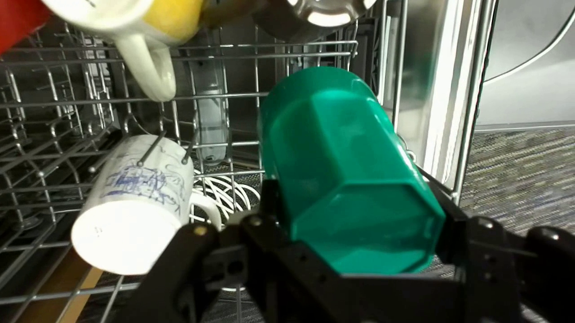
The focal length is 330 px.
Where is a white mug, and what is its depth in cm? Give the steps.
Position in the image: (148, 179)
Edges: (71, 243), (194, 170)
Span in pixels = √((194 − 71)² + (243 − 170)²) = 143 px
Actual span ≈ 11.7 cm
Depth = focal length × actual span / span in pixels = 330 × 11.7 / 143 = 27.0 cm
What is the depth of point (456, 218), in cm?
12.8
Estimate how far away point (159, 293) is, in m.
0.083
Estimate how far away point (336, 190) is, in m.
0.127
